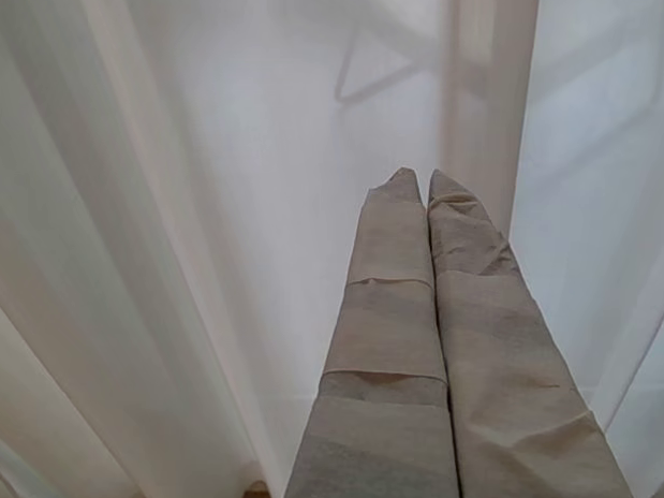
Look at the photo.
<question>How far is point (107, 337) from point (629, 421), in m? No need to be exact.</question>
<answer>roughly 0.64 m</answer>
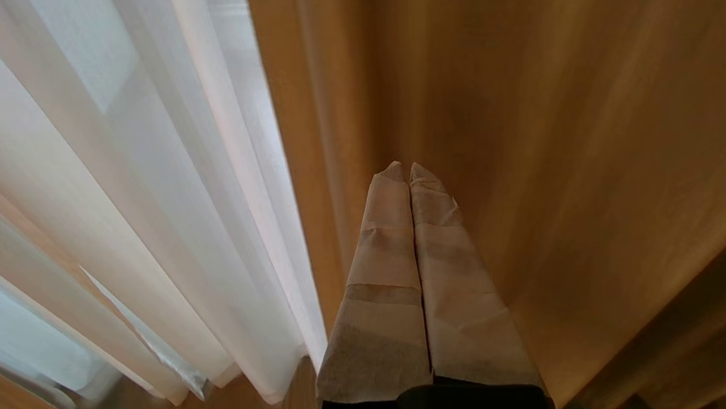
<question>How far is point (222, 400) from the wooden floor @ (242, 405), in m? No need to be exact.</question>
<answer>roughly 0.06 m</answer>
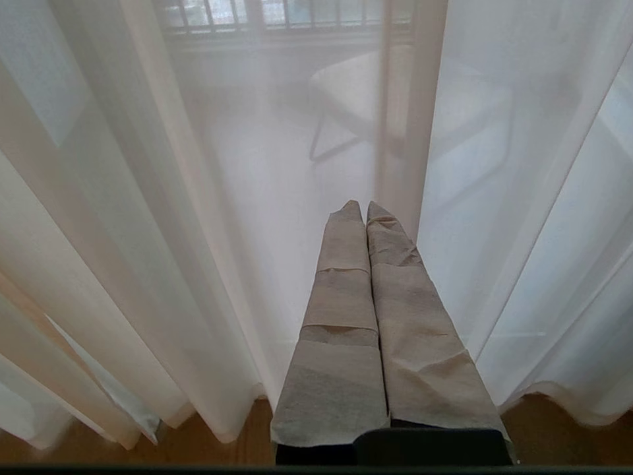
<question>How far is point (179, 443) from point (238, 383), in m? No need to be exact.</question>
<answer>roughly 0.23 m</answer>
